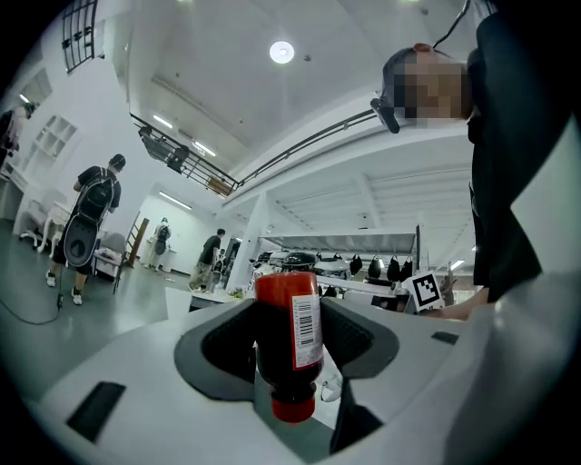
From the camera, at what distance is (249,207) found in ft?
10.30

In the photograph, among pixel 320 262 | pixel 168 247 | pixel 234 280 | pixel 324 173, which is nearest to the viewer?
pixel 320 262

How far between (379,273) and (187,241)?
5510 millimetres

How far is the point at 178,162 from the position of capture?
3335mm

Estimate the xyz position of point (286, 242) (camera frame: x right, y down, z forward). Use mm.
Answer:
(-29, 138, 1910)

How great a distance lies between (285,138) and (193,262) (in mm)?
5360

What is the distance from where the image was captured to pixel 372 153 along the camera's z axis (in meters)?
1.11

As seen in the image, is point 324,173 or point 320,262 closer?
point 320,262

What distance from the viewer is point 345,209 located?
8.430 feet

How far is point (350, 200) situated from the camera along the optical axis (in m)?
2.27

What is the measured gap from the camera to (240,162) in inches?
243.25

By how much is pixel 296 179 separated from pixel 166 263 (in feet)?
15.90

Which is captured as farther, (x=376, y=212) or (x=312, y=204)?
(x=312, y=204)

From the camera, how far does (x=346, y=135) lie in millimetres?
1291

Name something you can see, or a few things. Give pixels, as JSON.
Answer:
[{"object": "bottle", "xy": [290, 327]}]

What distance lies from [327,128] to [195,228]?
201.26 inches

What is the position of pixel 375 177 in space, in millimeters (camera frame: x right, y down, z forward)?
(1213, -765, 1649)

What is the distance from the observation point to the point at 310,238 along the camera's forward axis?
57.65 inches
